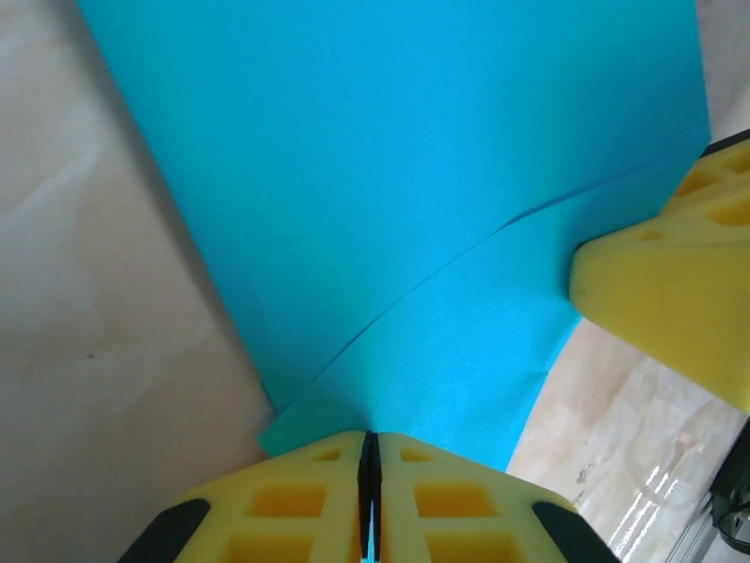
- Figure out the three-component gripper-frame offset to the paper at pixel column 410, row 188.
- Shift 0.7 cm to the right, 5.2 cm up and 1.0 cm forward.
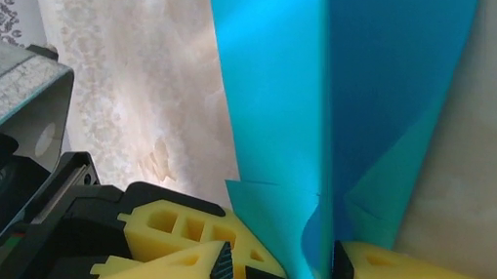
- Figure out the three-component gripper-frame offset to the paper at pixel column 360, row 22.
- Shift 1.8 cm to the right, 5.2 cm up and 2.3 cm forward.
